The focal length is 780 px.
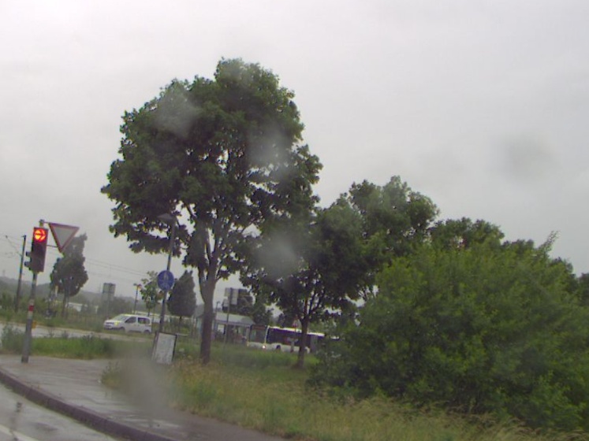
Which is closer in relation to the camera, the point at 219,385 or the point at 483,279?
the point at 219,385

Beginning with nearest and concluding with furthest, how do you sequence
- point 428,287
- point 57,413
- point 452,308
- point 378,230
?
point 57,413 < point 452,308 < point 428,287 < point 378,230

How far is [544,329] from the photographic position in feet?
74.8

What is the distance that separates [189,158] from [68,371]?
8.34 metres

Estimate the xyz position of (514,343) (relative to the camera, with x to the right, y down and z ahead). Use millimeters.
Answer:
(6021, 3314, 22053)

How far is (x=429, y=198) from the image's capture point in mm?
39606

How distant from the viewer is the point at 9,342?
22319 mm

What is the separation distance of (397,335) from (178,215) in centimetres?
811

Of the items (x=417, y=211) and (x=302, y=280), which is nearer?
(x=302, y=280)

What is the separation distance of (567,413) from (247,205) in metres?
12.7

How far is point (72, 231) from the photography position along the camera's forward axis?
2028 centimetres

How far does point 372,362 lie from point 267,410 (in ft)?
25.2

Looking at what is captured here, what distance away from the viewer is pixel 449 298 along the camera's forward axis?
70.1 ft

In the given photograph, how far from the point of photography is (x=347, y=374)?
849 inches

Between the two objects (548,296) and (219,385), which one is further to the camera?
(548,296)

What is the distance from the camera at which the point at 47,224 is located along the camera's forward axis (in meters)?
19.8

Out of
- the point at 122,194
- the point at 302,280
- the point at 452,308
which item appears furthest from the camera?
the point at 302,280

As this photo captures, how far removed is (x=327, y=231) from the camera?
31.6 metres

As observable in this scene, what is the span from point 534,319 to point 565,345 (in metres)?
1.41

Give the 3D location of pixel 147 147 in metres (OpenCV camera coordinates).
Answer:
(-4.40, -2.10, 23.30)

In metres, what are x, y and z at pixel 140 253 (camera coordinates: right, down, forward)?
(-5.53, 1.10, 27.58)

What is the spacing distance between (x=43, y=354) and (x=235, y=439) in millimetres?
13947

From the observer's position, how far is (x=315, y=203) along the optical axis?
26143 mm
